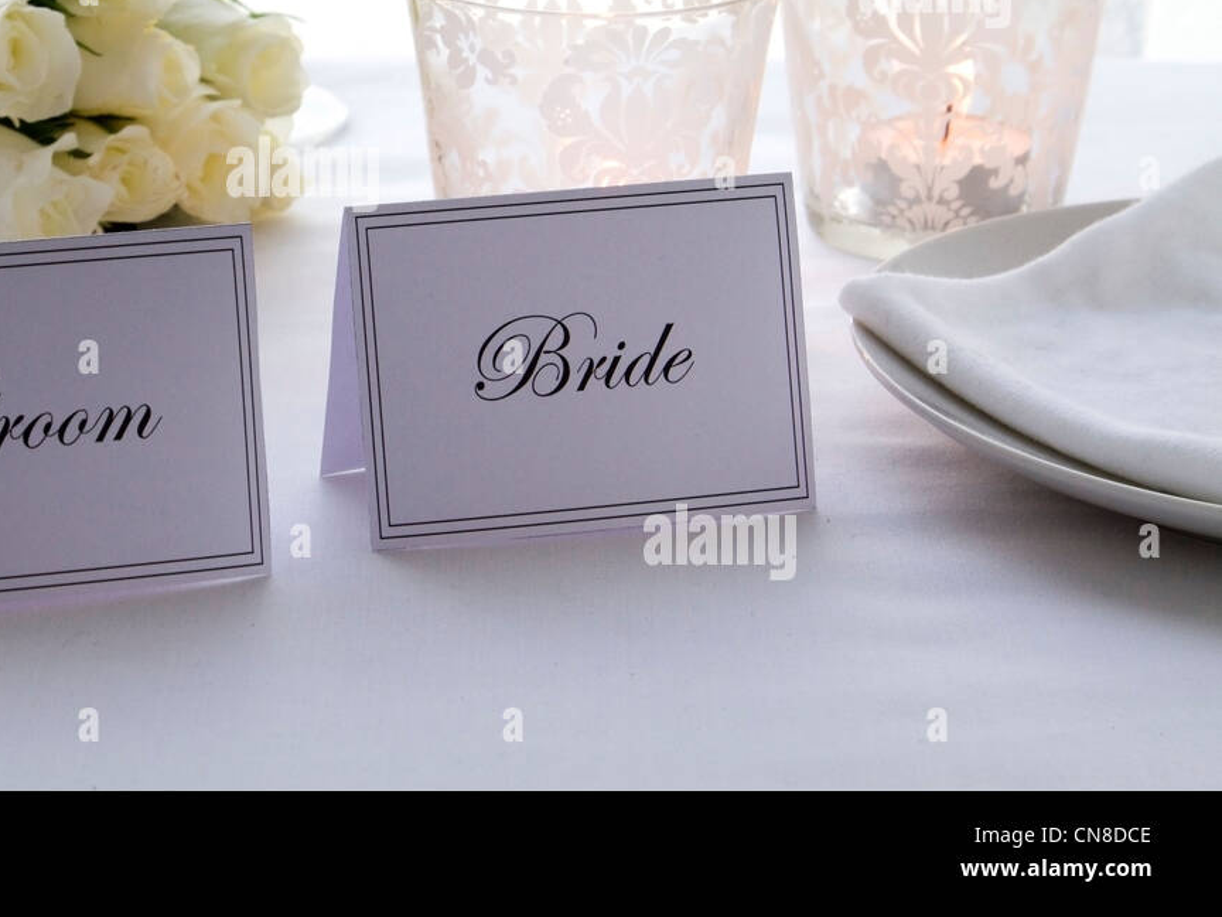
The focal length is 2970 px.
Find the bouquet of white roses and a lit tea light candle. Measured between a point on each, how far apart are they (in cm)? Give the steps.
Bouquet of white roses: pixel (79, 78), depth ≈ 67.1 cm
Lit tea light candle: pixel (939, 171), depth ≈ 71.5 cm
Gap in the image plane ≈ 20.5 cm
Depth gap = 71.5 - 67.1 = 4.4 cm
Straight-line distance = √(gap in the image plane² + depth gap²) = √(20.5² + 4.4²) = 21.0 cm
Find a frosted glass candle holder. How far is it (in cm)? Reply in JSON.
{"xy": [939, 41], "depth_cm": 70.3}
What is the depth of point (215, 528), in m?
0.564
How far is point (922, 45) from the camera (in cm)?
70.5
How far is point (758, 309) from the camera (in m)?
0.590
